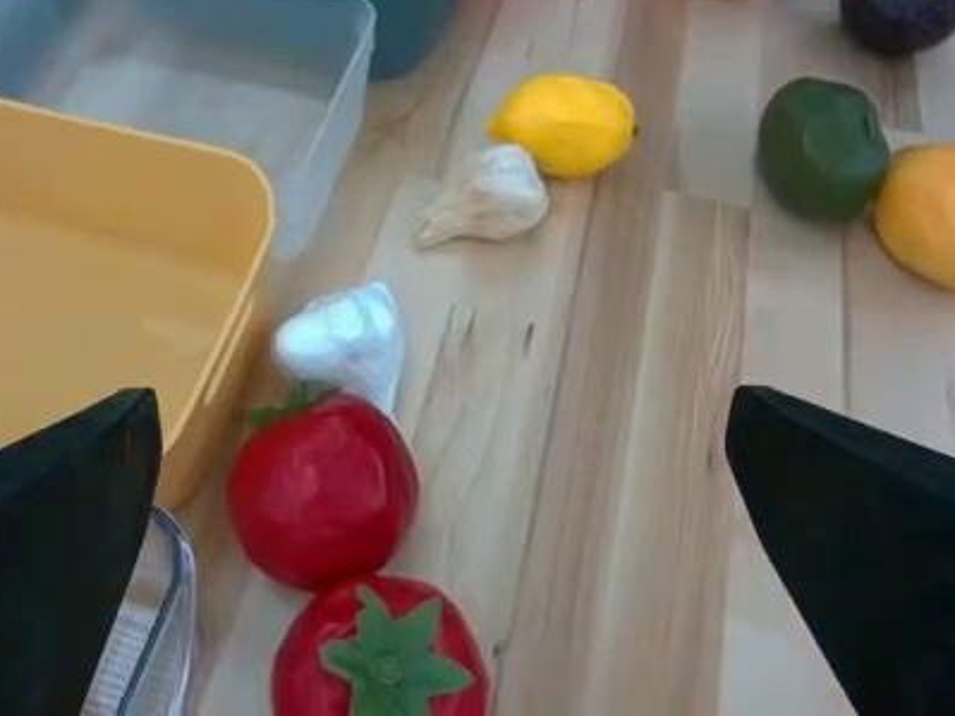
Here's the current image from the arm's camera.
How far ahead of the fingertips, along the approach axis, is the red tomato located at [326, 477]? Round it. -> Roughly 5 inches.
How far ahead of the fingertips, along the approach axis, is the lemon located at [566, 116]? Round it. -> Roughly 11 inches ahead of the tips.
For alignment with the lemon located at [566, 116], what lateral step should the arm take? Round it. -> 3 inches right, approximately.
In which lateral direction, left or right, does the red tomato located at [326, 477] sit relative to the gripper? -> Left for the red tomato located at [326, 477].
